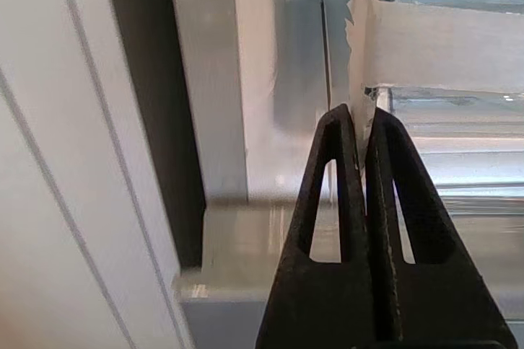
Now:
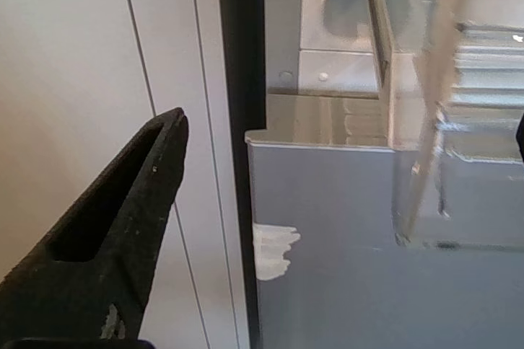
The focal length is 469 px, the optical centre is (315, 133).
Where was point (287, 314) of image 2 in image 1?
out of view
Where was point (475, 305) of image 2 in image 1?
out of view
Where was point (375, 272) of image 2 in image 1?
out of view
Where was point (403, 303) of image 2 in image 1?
out of view
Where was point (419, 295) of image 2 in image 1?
out of view
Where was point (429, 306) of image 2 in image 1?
out of view
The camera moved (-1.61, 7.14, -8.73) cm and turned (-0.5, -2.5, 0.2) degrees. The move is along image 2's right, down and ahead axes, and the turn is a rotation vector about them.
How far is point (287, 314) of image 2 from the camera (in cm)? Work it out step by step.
Same point in image 1: out of view, so can't triangulate
Depth by eye ≈ 50.5 cm
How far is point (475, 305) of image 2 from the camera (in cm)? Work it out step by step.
Same point in image 1: out of view, so can't triangulate
Depth by eye ≈ 48.6 cm
